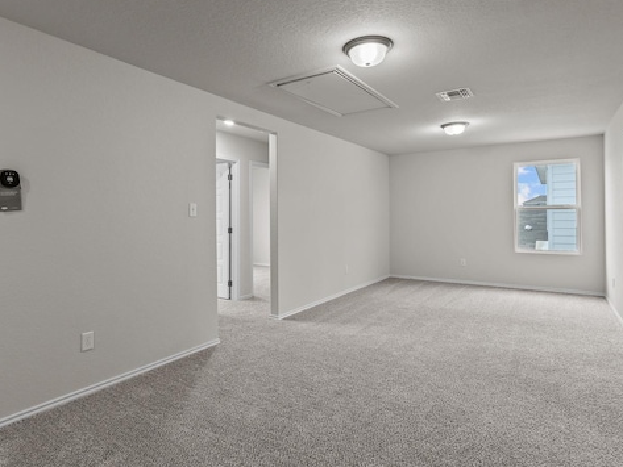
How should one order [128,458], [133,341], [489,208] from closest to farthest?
[128,458] < [133,341] < [489,208]

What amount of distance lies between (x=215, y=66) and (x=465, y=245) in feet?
18.7

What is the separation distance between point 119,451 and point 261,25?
2.58m

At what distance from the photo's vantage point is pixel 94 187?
9.13ft

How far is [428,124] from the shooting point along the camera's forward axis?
529 centimetres

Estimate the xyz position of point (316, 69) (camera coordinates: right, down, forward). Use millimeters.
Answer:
(35, -1339, 3218)

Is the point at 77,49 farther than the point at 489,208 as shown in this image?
No

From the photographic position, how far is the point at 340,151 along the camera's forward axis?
6169 mm

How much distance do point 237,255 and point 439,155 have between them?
414 centimetres

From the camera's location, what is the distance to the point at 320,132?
18.4ft

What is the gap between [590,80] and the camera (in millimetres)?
3703

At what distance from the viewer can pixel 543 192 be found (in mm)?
6754

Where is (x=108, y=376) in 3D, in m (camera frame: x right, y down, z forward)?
(-1.51, 1.06, 2.91)

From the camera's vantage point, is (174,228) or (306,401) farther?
(174,228)

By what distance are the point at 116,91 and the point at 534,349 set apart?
422cm

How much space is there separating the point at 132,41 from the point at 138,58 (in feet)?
0.96

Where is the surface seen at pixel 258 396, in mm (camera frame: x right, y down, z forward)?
(-371, 1120, 2782)

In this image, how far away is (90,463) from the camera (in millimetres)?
1989

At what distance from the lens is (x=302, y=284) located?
529cm

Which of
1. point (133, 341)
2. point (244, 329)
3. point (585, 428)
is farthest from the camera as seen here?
point (244, 329)

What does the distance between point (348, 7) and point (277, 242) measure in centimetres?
296

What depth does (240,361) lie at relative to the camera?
3.44m

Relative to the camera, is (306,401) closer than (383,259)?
Yes
